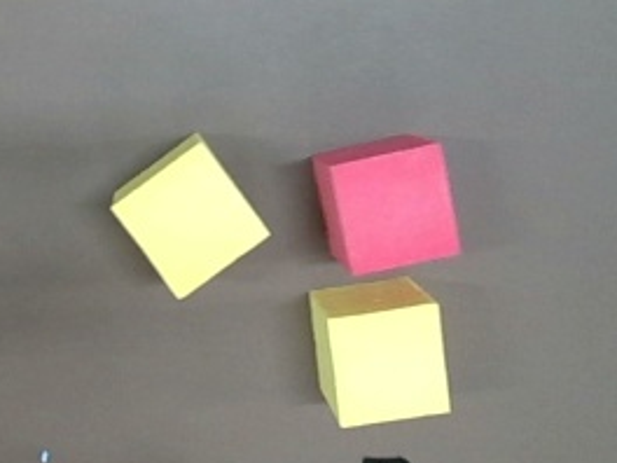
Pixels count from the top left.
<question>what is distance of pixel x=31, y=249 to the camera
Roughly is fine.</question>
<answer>Close to 0.52m.</answer>
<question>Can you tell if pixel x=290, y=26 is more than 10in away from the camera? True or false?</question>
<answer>true</answer>
